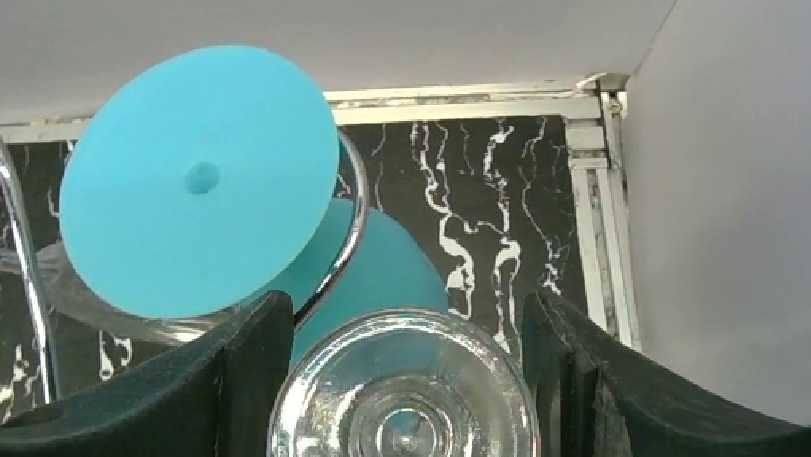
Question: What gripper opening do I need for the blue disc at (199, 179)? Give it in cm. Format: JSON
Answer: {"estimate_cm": 7.4}

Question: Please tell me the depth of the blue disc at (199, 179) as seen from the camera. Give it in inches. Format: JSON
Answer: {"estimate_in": 6.3}

